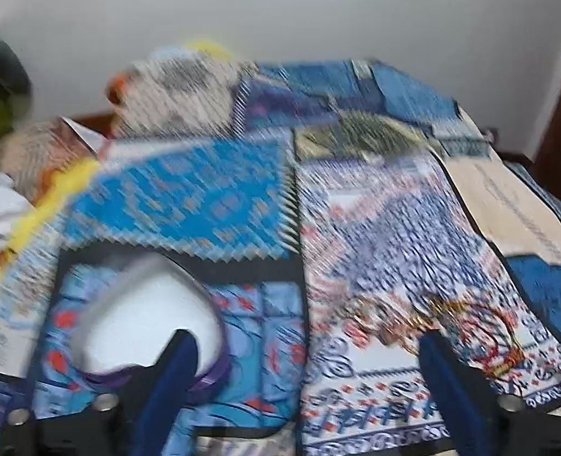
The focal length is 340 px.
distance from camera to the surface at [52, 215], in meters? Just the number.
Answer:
0.276
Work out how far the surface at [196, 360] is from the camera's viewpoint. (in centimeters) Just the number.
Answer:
10.1
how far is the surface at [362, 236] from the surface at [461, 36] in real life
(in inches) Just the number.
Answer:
66.0
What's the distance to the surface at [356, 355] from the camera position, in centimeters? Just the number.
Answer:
16.9
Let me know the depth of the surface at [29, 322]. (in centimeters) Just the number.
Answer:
22.6
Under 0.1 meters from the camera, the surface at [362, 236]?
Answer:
No.
